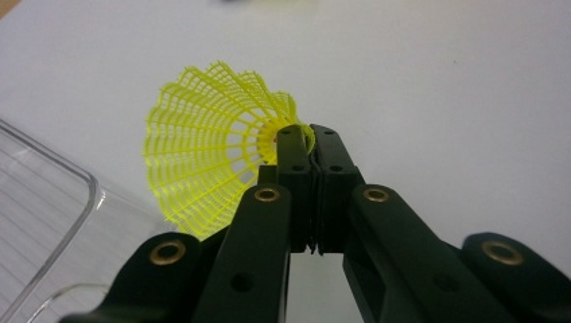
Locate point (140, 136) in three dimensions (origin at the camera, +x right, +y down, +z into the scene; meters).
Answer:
(-0.100, -0.017, 0.204)

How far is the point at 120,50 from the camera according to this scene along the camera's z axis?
24.8 centimetres

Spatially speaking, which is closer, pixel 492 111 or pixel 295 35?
pixel 492 111

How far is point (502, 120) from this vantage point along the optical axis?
168mm

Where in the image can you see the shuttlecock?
[209,143]

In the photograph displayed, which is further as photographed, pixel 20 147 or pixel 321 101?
pixel 20 147

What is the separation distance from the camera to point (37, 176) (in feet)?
0.66

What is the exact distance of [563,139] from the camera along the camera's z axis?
158mm

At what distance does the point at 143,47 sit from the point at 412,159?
0.23 m

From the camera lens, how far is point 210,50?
23.0 centimetres

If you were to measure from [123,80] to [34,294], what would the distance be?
15.6 cm

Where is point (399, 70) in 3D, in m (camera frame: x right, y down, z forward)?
(0.077, -0.060, 0.194)

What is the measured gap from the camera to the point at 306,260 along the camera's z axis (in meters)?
0.15

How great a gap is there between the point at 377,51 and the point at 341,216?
0.16 metres

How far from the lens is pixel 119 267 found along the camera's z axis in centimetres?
16.4

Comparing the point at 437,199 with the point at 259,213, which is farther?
the point at 437,199

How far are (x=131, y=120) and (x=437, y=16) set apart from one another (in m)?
0.23

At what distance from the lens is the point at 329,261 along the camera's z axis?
150 mm
